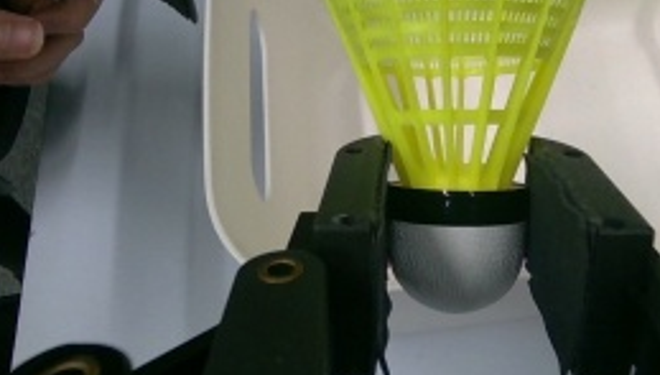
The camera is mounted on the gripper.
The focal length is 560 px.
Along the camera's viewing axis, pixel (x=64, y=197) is 33.8 centimetres out.
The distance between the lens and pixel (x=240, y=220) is 17.3 centimetres.
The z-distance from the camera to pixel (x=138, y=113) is 35.0 centimetres.
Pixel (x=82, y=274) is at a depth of 32.0 centimetres.
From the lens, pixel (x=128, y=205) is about 33.1 centimetres away.
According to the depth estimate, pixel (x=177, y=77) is 35.6 centimetres from the camera.
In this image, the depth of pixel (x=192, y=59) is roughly 35.9 centimetres.
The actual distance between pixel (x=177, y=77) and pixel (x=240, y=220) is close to 21.1 centimetres.
